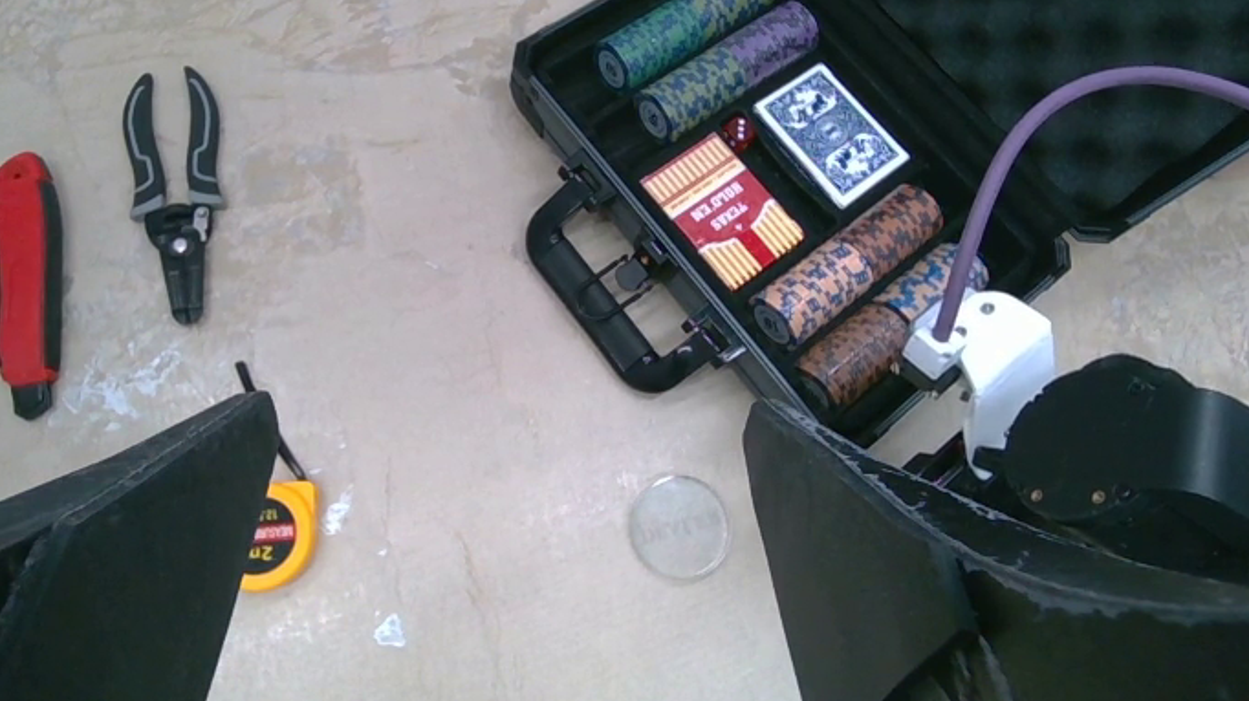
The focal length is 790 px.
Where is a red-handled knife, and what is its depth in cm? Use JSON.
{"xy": [17, 204], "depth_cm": 46.7}
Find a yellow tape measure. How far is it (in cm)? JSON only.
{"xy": [288, 517], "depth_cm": 42.5}
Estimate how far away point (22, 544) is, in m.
0.078
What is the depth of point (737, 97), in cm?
53.5
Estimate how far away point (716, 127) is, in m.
0.529
